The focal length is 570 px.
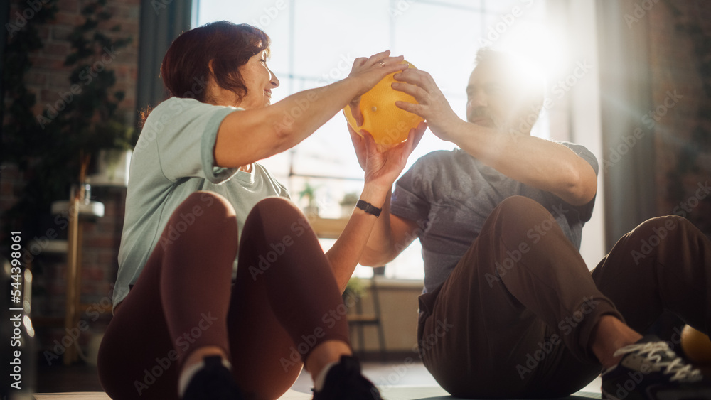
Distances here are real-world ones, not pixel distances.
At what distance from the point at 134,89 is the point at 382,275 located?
6.83 feet

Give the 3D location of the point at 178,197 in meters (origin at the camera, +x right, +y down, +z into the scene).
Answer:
(-0.32, -0.01, 1.04)

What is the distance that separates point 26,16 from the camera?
3273 mm

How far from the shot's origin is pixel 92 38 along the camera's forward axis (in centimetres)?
339

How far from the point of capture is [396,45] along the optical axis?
4023 millimetres

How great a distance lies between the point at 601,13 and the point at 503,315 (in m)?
3.59

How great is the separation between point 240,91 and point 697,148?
406 centimetres

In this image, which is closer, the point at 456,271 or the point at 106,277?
the point at 456,271

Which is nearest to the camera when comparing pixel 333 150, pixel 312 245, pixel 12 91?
pixel 312 245

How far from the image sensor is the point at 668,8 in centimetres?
432

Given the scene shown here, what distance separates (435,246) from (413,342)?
111 inches

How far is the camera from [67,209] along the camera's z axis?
3.02 meters

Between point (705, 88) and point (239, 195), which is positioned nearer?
point (239, 195)

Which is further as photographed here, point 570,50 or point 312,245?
point 570,50

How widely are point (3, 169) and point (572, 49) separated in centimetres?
379

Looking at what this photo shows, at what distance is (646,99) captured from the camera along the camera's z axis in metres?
4.02

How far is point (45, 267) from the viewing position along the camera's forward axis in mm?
3205

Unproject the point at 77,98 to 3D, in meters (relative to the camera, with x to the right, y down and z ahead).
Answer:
(-1.61, -0.59, 3.30)

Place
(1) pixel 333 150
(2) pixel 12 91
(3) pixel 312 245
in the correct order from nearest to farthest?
(3) pixel 312 245, (2) pixel 12 91, (1) pixel 333 150

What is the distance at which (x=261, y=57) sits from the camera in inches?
48.8

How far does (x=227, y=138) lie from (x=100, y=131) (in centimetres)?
260

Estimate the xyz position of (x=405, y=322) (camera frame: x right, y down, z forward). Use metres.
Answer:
(0.36, 0.88, 4.08)

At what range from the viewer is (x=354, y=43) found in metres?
3.92
